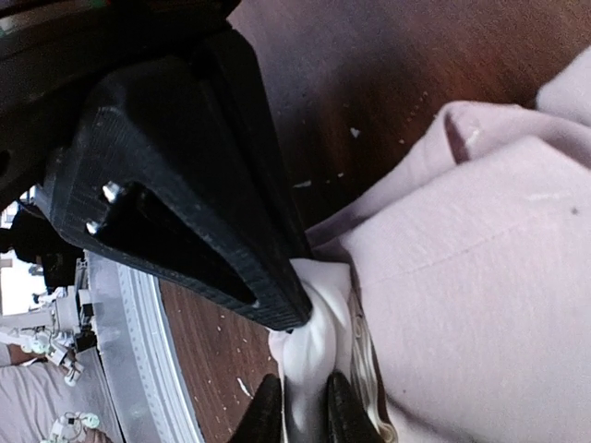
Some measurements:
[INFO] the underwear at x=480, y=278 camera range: 7.0 centimeters.
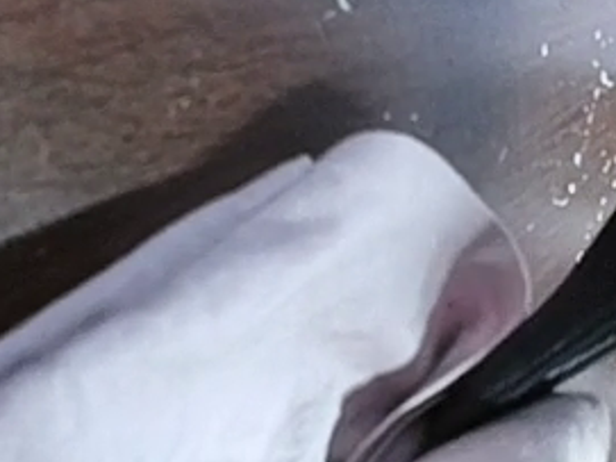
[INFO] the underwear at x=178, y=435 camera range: 7.8 centimeters.
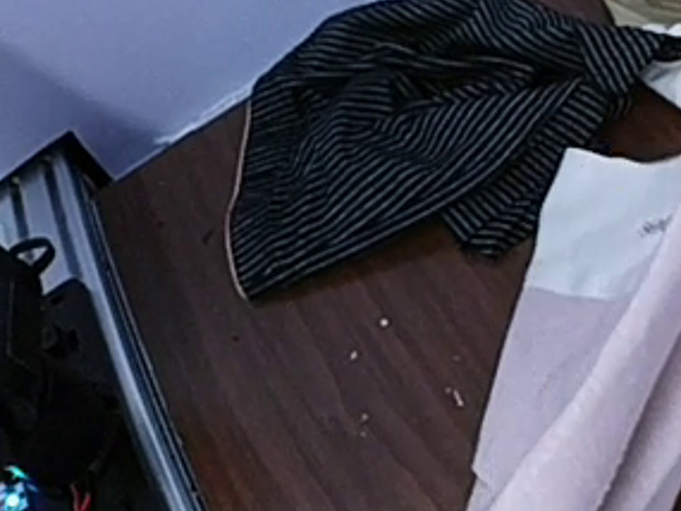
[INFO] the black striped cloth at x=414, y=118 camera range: 42.2 centimeters.
